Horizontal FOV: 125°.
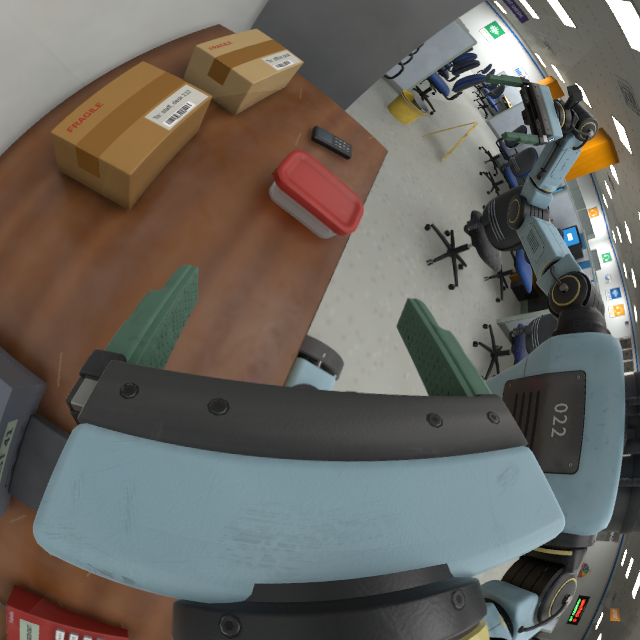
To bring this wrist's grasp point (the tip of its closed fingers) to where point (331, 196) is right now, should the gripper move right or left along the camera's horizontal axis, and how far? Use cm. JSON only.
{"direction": "right", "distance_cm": 2.8}

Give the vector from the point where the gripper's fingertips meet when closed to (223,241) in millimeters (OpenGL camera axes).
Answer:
(-138, 107, -266)

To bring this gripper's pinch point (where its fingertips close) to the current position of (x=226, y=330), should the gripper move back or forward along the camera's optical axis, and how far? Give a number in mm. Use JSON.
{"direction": "forward", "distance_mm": 249}

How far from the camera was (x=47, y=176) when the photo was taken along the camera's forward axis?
0.862 ft

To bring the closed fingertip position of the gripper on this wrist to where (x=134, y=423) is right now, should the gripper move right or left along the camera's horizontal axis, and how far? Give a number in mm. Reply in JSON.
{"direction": "left", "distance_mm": 28}

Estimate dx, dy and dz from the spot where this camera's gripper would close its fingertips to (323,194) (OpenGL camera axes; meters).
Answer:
(0.014, 0.198, -0.309)

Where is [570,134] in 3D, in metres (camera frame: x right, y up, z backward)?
(0.510, 0.378, -0.356)

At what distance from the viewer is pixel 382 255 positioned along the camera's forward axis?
1904 millimetres

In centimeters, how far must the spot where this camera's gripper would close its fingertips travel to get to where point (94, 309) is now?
31.7

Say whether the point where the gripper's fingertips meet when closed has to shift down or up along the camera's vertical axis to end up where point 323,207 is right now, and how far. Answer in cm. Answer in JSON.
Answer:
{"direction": "up", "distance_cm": 17.2}

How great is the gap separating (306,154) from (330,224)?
0.136 m

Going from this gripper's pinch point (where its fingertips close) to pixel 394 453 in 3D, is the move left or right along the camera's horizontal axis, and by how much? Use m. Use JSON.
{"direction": "right", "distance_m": 0.024}

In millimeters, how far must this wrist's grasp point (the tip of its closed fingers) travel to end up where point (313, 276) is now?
355

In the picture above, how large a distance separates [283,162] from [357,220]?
0.529 feet

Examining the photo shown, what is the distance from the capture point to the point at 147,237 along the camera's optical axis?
353 millimetres

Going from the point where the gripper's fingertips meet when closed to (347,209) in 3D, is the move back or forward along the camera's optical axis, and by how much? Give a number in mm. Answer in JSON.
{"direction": "forward", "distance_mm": 334}

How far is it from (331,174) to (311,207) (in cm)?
9.1

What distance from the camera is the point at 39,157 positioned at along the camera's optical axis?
0.825 feet

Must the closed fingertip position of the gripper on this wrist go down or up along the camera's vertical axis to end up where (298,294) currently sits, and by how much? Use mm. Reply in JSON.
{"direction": "up", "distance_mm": 30}

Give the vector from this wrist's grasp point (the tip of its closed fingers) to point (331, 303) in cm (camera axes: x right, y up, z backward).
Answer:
(7.1, 7.8, -144.3)
